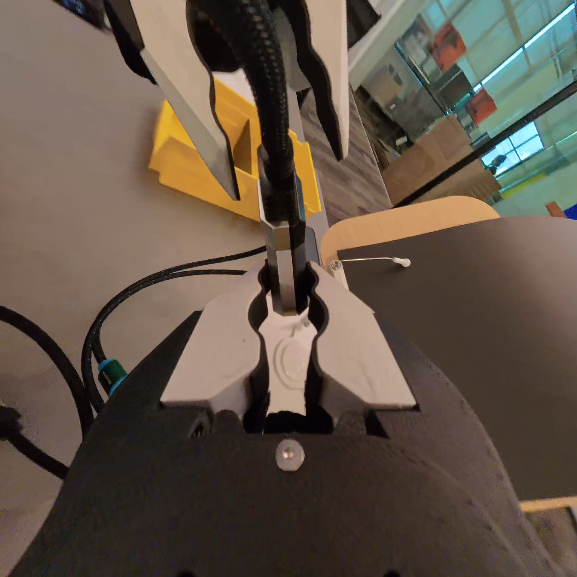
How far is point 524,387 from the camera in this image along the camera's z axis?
9.77 inches

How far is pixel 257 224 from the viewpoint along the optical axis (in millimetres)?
508

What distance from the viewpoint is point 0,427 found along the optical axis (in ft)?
0.657

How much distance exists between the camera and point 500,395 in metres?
0.248

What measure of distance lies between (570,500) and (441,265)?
0.241 m

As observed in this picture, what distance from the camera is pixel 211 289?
38.4 cm

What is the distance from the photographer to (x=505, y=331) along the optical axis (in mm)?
269

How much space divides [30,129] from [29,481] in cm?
40.7

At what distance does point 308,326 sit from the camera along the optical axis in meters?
0.446

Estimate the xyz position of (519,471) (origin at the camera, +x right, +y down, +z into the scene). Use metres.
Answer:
(0.215, 0.171, 0.225)

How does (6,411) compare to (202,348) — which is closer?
(202,348)

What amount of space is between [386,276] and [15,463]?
16.03 inches

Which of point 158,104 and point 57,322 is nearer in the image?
point 57,322

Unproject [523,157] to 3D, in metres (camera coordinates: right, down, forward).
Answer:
(3.994, -2.226, 4.117)

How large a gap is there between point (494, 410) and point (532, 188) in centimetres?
539.5

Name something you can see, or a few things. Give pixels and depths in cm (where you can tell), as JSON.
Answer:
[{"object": "white stand", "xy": [288, 352], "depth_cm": 41.4}, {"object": "black mat", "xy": [468, 343], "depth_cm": 26.8}, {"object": "grey table", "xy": [78, 187], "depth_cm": 32.5}, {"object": "yellow tray", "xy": [187, 175], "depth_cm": 38.8}, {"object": "small white-tipped wire", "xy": [401, 261]}]

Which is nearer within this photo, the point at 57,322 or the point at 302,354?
the point at 57,322

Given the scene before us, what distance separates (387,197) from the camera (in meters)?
3.226
